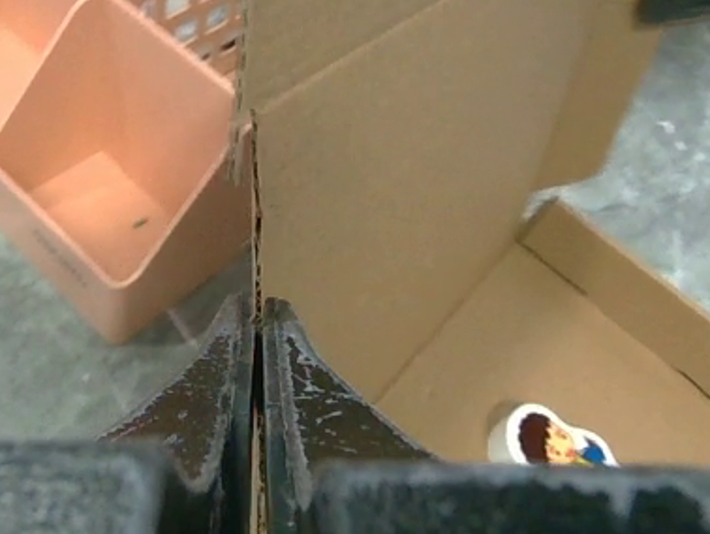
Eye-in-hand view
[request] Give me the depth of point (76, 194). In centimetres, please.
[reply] The camera is 30.6 cm from point (76, 194).
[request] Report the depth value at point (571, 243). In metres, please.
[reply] Roughly 0.352 m.
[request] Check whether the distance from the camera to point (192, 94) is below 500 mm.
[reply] yes
